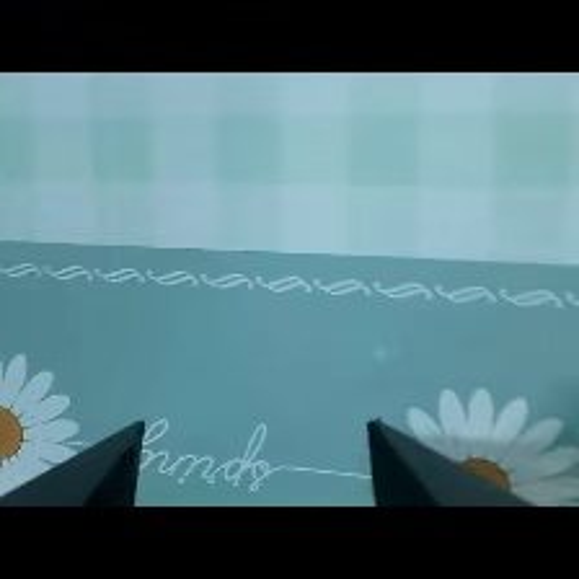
- Compute the norm of the vector from the surface at (40, 171) to the surface at (58, 440).
[A] 4 inches [B] 28 inches [C] 7 inches [D] 14 inches
- [C] 7 inches
- Is the surface at (226, 394) at less than 6 inches from the camera?
[A] Yes [B] No
- [B] No
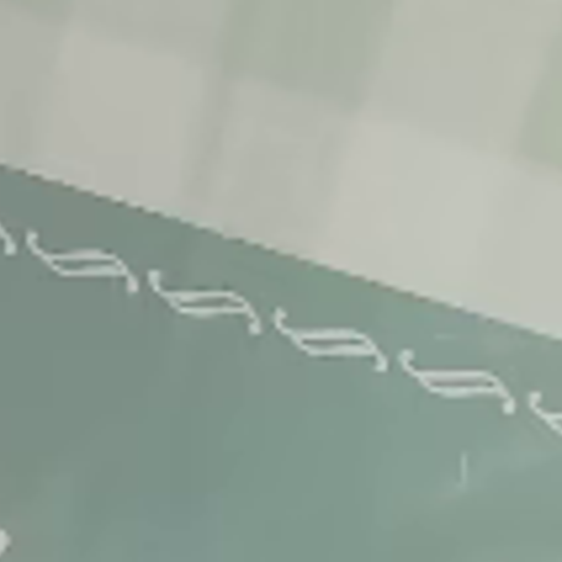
- Compute the norm of the vector from the surface at (103, 347) to the surface at (341, 495).
[A] 3 inches [B] 11 inches [C] 5 inches [D] 7 inches
- [A] 3 inches
- Is the surface at (161, 103) at less than 9 inches from the camera?
[A] No [B] Yes
- [A] No
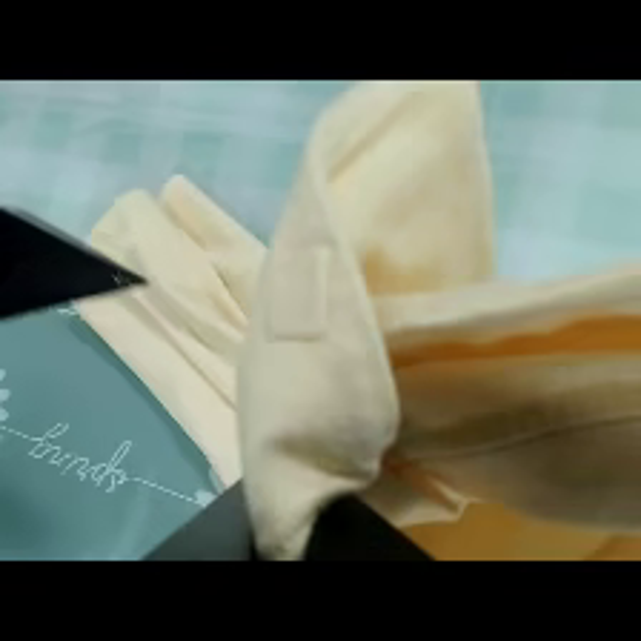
- Compute the norm of the vector from the surface at (101, 233) to the surface at (170, 118).
[A] 5 inches [B] 1 inch [C] 3 inches [D] 2 inches
- [A] 5 inches
- Is the surface at (204, 204) at less than 10 inches from the camera?
[A] Yes [B] No
- [B] No
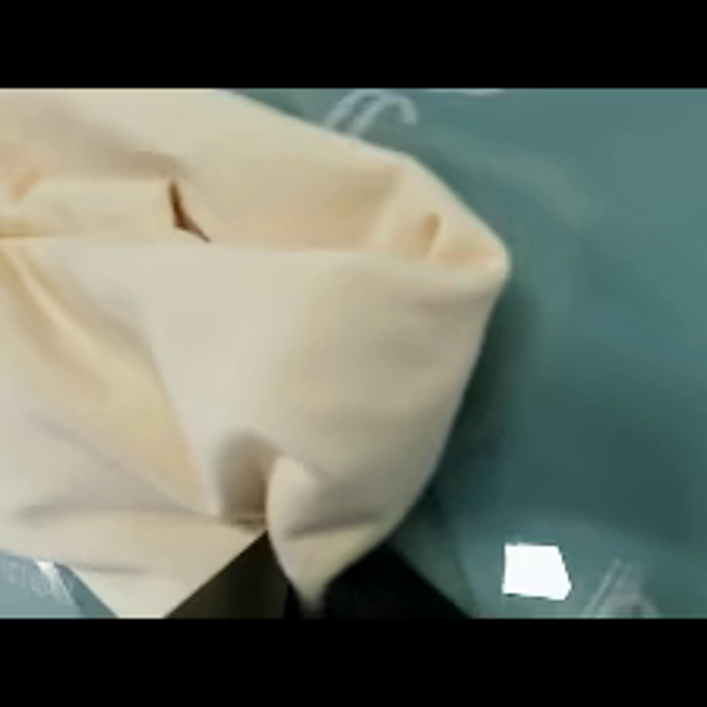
- Is the surface at (629, 159) at less than 1.9 inches from the camera?
[A] Yes [B] No
- [B] No
